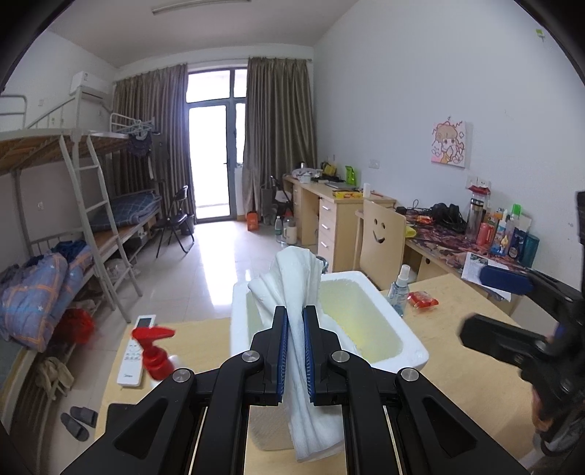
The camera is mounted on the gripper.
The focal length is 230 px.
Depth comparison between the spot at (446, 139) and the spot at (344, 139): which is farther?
The spot at (344, 139)
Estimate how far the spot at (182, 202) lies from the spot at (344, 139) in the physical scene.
~7.8 ft
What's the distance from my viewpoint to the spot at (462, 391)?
~0.8 ft
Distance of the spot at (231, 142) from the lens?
~10.4 ft
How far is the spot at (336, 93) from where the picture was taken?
~7.7 ft
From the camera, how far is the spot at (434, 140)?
~3.8 ft
